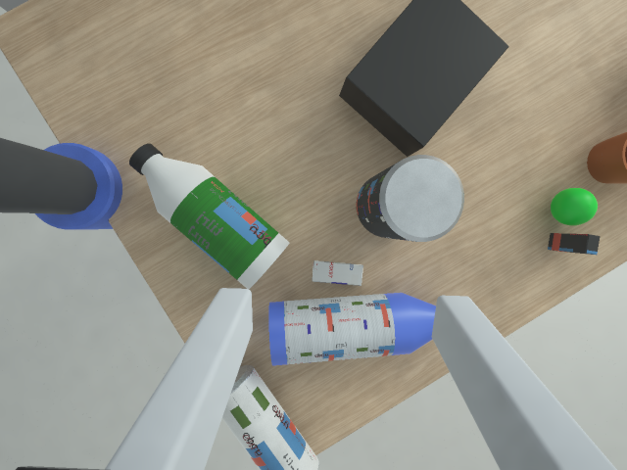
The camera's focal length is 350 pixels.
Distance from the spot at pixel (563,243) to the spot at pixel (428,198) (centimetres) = 22
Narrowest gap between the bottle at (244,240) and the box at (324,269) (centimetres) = 4
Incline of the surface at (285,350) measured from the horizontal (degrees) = 15
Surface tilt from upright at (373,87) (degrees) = 90
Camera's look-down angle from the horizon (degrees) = 86
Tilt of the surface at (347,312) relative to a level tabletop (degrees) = 43
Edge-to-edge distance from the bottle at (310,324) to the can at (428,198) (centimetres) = 6
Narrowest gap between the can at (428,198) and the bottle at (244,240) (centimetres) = 8
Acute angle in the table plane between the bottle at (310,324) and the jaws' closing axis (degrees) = 5
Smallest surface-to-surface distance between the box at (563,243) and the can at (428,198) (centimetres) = 16
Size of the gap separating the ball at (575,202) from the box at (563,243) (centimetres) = 1
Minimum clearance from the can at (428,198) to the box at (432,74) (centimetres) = 2
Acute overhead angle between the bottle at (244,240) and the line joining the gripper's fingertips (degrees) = 40
